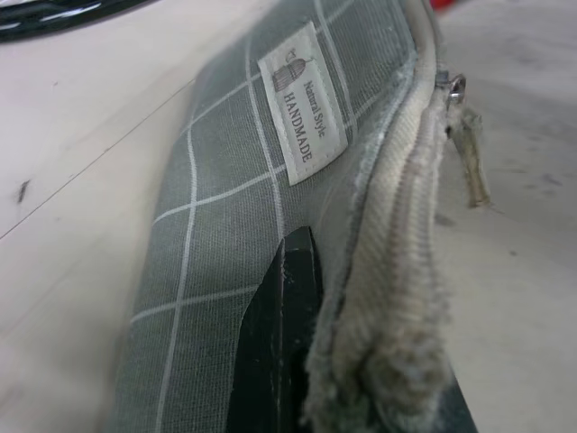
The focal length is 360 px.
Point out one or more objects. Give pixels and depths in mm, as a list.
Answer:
- white label (303,104): 113 mm

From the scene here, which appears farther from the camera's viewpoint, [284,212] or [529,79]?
[529,79]

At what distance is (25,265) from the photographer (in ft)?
0.459

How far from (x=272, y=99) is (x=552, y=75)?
191 mm

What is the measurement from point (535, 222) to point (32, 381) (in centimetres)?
19.4

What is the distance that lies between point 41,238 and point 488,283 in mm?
179

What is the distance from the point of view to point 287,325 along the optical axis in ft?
0.206

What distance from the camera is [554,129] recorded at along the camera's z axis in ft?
0.594

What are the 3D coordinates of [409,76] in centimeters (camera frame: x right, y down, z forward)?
(2.9, -3.4, 8.5)

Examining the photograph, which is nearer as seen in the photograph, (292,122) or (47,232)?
(292,122)

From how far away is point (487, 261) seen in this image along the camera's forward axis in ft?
0.444

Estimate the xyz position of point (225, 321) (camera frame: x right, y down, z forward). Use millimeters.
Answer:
(-18, 29, 100)

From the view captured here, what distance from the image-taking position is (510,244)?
140 mm

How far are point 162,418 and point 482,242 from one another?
12.8 cm

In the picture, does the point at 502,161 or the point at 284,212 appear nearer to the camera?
the point at 284,212

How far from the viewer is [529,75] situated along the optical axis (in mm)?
211

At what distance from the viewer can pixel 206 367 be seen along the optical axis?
0.094 metres

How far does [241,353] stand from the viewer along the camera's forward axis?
0.064m
